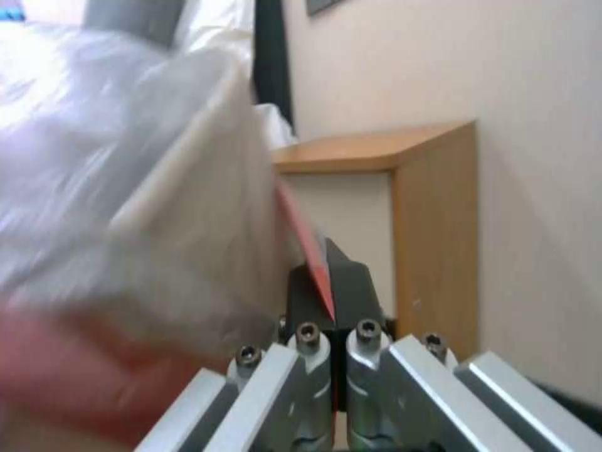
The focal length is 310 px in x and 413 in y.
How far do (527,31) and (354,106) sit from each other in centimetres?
35.8

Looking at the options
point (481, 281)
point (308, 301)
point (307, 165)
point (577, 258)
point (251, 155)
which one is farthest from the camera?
point (481, 281)

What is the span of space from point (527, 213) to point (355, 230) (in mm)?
368

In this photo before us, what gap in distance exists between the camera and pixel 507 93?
53.9 cm

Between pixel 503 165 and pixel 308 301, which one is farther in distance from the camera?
pixel 503 165

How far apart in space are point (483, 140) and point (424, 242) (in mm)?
269

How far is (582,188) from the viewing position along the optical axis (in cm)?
49.5

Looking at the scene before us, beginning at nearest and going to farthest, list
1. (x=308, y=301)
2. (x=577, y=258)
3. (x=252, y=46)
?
1. (x=308, y=301)
2. (x=577, y=258)
3. (x=252, y=46)

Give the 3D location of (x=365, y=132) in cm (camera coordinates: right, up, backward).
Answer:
(15.9, 17.9, -75.3)

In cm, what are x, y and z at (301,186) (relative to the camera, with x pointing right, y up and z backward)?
(0.0, 4.9, -46.4)

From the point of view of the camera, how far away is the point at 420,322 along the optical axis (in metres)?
0.436

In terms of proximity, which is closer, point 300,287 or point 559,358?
point 300,287

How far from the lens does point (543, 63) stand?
19.56 inches

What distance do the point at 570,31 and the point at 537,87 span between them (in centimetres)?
6.8

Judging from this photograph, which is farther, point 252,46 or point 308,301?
point 252,46

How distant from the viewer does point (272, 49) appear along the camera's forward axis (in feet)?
2.809

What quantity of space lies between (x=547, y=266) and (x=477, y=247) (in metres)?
0.116

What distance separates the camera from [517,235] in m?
0.575

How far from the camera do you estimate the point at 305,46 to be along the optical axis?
32.74 inches

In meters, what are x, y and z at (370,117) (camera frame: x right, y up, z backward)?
(0.167, 0.204, -0.740)

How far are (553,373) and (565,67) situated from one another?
1.373ft

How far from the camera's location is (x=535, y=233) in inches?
21.80

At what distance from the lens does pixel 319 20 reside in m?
0.782
